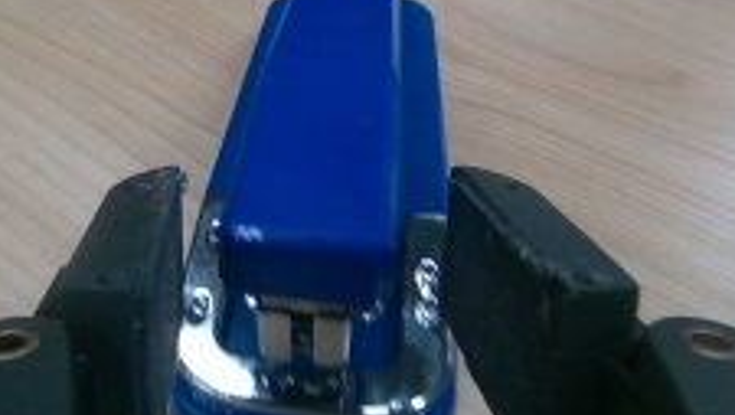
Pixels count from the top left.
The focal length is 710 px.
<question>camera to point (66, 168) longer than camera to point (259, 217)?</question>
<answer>yes</answer>
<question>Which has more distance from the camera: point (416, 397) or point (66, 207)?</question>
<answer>point (66, 207)</answer>
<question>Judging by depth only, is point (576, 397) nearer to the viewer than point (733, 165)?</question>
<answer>yes</answer>
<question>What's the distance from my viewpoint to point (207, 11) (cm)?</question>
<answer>22 centimeters</answer>
